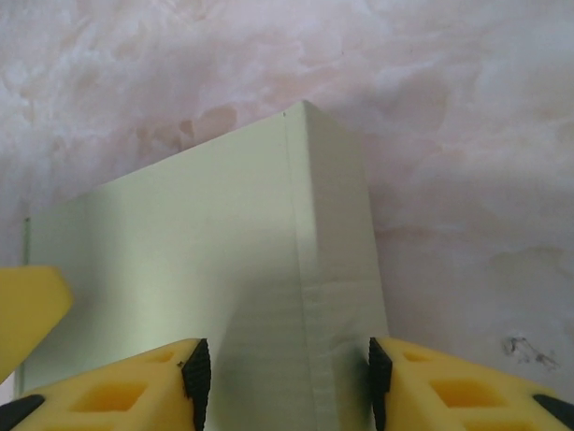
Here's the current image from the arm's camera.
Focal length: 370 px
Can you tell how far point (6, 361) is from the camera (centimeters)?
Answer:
9.5 centimeters.
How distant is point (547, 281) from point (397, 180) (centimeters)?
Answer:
5.6 centimeters.
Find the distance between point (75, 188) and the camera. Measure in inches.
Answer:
9.5 inches.
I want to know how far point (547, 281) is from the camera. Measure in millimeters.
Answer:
106 millimeters.
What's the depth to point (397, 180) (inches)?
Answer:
5.3 inches.
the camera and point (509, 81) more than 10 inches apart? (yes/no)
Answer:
No.
